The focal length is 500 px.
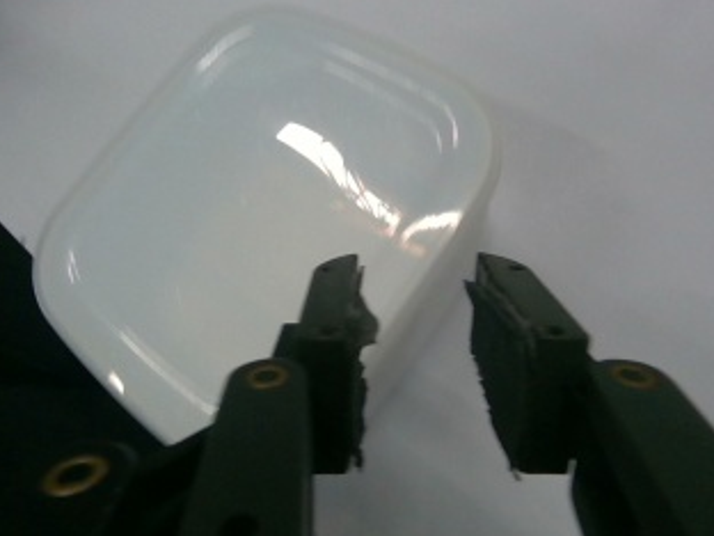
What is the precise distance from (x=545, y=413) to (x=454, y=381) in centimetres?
10.2

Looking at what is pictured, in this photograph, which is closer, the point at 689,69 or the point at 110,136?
the point at 689,69

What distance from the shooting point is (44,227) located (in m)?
0.240

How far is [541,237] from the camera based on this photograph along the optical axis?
0.183 metres

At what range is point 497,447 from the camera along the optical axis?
16.5cm

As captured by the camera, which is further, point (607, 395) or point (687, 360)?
point (687, 360)

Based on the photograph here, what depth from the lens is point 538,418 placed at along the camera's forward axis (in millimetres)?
77

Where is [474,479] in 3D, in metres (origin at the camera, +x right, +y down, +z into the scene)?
(0.040, 0.071, 0.164)

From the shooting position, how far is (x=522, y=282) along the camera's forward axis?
0.303 ft

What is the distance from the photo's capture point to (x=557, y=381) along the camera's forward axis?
0.245 ft

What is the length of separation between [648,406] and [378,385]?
12.5 cm

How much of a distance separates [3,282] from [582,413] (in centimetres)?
37.8

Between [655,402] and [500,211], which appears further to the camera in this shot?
[500,211]

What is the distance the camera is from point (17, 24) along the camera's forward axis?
31.0 centimetres

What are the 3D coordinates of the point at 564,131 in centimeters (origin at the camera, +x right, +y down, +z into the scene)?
(8.3, -5.4, 19.5)

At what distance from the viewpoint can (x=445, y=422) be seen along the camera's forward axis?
0.172 m

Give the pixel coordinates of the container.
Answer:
[268, 200]

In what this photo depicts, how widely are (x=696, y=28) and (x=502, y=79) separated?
0.253 feet
